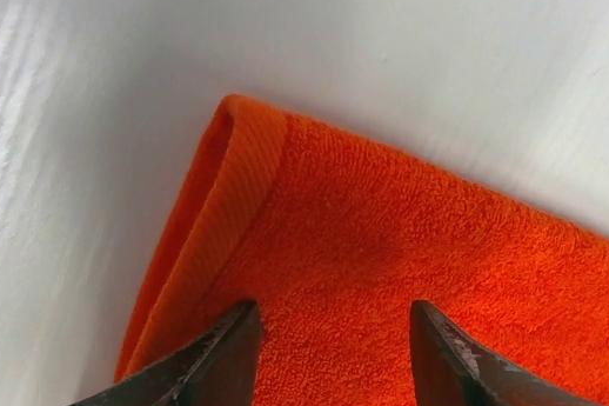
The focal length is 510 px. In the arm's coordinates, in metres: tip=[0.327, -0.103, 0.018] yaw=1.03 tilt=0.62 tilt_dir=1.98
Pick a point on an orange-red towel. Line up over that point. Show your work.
Orange-red towel: at (325, 228)
Where the gripper would land: (319, 297)
Offset right in the picture ≈ 0.001 m
Offset up in the picture ≈ 0.024 m
Picture right, in the arm's axes = (cos(yaw), sin(yaw)) = (cos(1.03), sin(1.03)) = (0.515, 0.857)
Picture up, in the arm's axes = (-sin(yaw), cos(yaw)) = (-0.857, 0.515)
Move = offset right × picture right + offset up × picture up = 0.001 × (0.515, 0.857) + 0.024 × (-0.857, 0.515) = (-0.020, 0.013) m
Goal = tip + move = (0.327, -0.103) + (-0.020, 0.013) = (0.307, -0.090) m
Length of the move = √((-0.020)² + 0.013²) = 0.024 m
Already lined up (within 0.02 m)? 0.024 ≥ 0.02, so no
